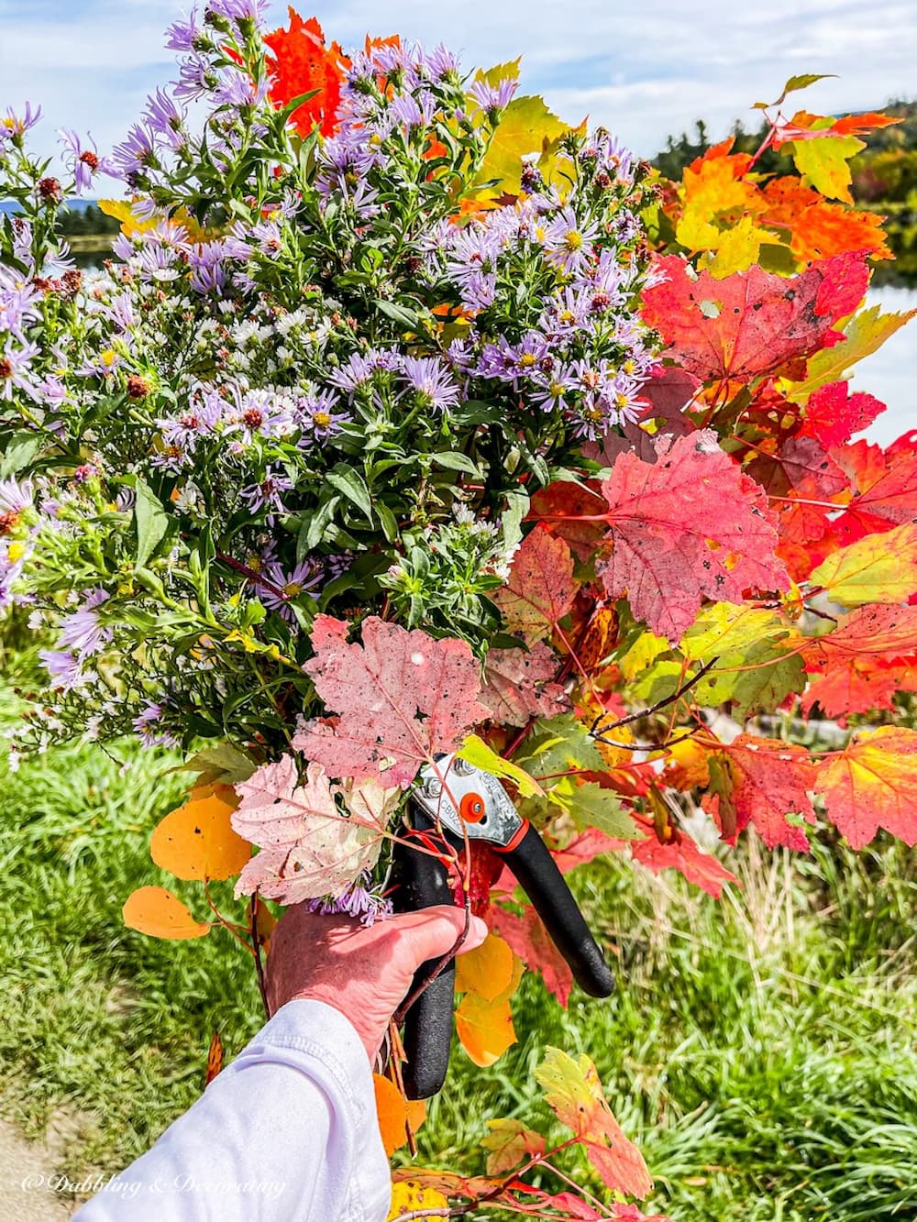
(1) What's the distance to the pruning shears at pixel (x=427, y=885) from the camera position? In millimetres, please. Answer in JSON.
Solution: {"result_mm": 694}
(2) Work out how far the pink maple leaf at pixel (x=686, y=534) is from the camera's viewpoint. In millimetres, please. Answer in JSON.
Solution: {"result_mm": 650}
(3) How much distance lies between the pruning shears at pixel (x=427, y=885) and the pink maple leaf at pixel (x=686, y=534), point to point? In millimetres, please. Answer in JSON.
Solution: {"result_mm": 208}
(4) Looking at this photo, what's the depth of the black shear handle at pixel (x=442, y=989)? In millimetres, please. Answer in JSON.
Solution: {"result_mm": 705}
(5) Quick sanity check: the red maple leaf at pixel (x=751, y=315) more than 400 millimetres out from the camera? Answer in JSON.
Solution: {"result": true}
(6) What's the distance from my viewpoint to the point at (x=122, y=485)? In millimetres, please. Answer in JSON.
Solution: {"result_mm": 603}
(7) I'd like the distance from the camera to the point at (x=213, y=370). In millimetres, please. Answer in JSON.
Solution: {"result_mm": 661}
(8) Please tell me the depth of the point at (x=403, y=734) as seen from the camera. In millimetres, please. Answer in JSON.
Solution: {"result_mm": 614}
